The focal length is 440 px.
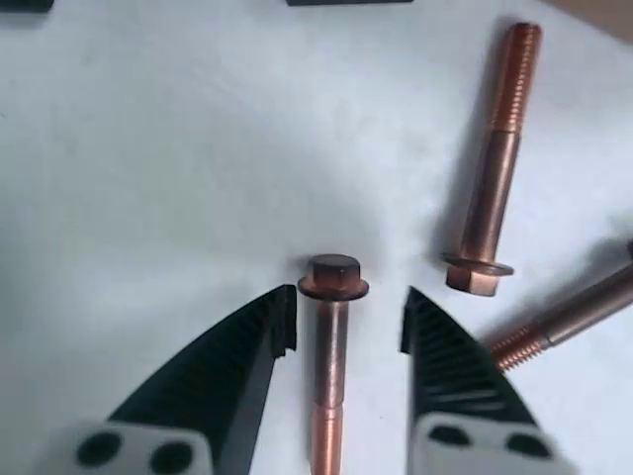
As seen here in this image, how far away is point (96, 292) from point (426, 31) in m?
0.124

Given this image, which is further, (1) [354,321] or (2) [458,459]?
(1) [354,321]

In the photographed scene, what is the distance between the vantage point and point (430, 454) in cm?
7.2

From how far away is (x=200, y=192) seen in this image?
132 millimetres

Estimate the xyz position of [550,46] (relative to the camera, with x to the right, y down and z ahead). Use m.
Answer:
(0.063, -0.053, 0.125)

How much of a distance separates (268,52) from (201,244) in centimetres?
5.9

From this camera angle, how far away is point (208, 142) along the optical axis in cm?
13.0

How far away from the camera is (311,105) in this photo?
0.419 feet

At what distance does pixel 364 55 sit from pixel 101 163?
0.082 meters

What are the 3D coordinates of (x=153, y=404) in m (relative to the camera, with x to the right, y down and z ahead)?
(-0.033, 0.032, 0.086)

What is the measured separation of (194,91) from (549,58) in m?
0.100

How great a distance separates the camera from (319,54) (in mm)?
125

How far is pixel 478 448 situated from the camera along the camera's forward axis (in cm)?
7.3

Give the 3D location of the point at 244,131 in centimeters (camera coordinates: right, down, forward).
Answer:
(-2.3, -3.1, 12.9)

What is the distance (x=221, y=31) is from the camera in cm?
12.5

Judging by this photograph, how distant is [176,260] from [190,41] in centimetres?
6.3

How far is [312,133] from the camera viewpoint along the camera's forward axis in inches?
5.07

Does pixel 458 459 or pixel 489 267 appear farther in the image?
pixel 489 267

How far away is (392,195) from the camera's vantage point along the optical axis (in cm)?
13.1

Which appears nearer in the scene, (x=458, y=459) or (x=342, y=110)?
(x=458, y=459)

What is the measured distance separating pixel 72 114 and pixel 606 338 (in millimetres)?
172
